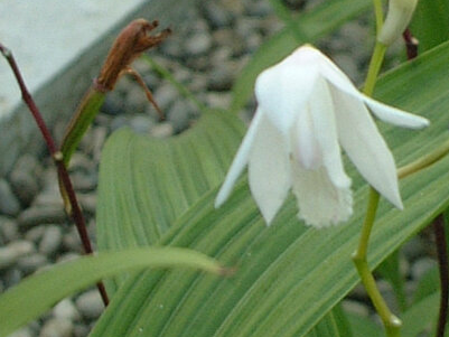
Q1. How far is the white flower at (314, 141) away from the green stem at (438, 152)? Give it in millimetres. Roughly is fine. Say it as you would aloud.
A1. Thirty-three millimetres

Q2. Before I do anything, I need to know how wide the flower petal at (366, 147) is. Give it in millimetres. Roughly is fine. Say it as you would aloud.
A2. Seven millimetres

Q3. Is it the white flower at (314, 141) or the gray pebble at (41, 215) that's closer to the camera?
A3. The white flower

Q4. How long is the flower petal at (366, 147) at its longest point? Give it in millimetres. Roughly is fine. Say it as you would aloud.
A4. Twenty-five millimetres

